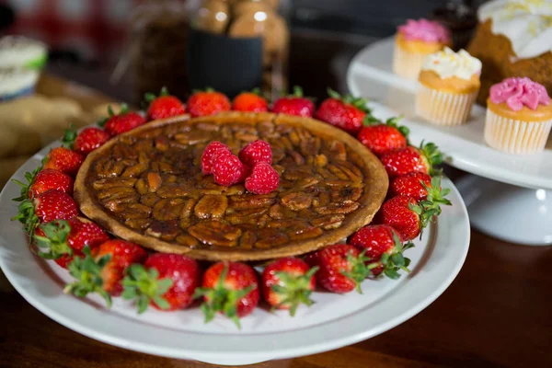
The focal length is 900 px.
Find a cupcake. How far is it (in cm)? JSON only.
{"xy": [448, 87], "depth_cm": 79.7}
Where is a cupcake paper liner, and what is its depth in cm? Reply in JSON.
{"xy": [443, 106], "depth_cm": 80.1}
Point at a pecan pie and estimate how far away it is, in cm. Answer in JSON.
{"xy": [232, 217], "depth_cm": 66.3}
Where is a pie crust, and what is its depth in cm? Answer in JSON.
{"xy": [235, 247], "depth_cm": 63.1}
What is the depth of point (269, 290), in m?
0.600
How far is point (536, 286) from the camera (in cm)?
75.7
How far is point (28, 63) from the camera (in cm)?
103.3
